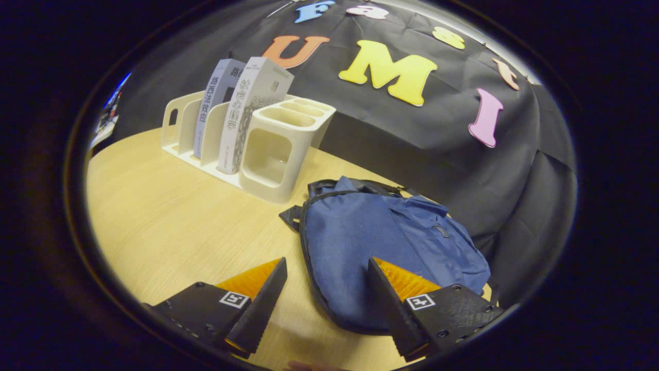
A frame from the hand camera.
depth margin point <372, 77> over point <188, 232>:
290 mm.
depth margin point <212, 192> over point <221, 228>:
52 mm.
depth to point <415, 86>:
438 mm.
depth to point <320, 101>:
570 mm.
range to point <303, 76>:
529 mm.
